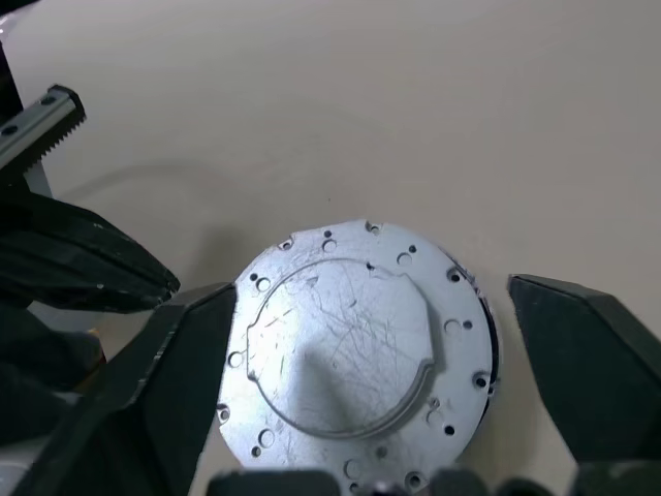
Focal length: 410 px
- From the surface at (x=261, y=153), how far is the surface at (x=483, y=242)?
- 13.3 cm
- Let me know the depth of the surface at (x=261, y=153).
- 23.6 cm
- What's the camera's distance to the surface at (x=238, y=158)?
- 23.7 cm
